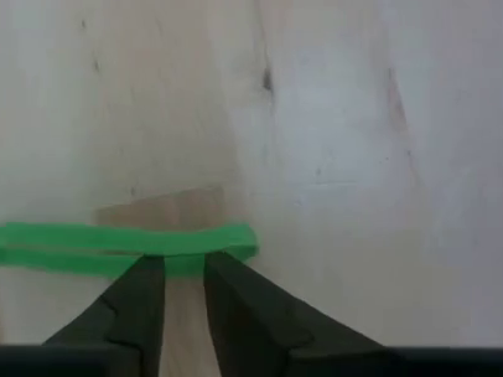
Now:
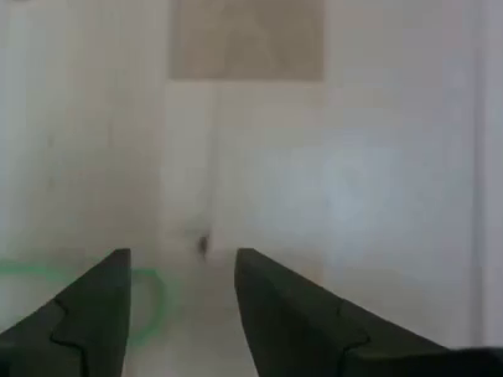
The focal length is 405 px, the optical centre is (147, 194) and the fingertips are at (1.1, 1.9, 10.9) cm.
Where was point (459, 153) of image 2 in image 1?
out of view
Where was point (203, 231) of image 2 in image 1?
[264, 66]
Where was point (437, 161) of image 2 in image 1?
out of view
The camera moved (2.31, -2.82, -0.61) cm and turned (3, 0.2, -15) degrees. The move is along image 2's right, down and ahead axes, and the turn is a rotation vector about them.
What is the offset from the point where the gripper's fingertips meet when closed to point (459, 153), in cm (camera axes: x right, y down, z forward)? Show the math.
Same point in image 1: out of view, so can't triangulate
Estimated depth: about 11.3 cm
Right of the camera = (x - centre x) * depth / focal length = (459 - 147) * 11.3 / 405 = 8.7 cm
Down from the camera = (y - centre y) * depth / focal length = (153 - 194) * 11.3 / 405 = -1.1 cm
From the fingertips = (right, down, depth) - fingertips = (8.7, -1.1, 11.3) - (1.1, 1.9, 10.9) = (7.6, -3.0, 0.4) cm
Is that point where the fingertips would close? no
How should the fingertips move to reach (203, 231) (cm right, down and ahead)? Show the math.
Same point in image 1: (264, 66)
Lens distortion: small
With the camera's turn undone = (264, 66) rotated by (-3, -0.2, 15) degrees = (287, 123)
Shift in y = 123 - 231 = -108 px
Pixels from centre = 123 - 194 = -71 px
Depth = (focal length * move down - pixels from centre * move ahead) / shift = (405 * (-2.82) - (-71) * (-0.61)) / (-108) = (-1142.1 - 43.31) / (-108) = -1185.41 / (-108) = 11.0 cm
Right of the camera = (x - centre x) * depth / focal length = (203 - 147) * 11.0 / 405 = 1.5 cm
Down from the camera = (y - centre y) * depth / focal length = (231 - 194) * 11.0 / 405 = 1.0 cm
From the fingertips = (right, down, depth) - fingertips = (1.5, 1.0, 11.0) - (1.1, 1.9, 10.9) = (0.4, -0.9, 0.1) cm
Is that point where the fingertips would close? yes
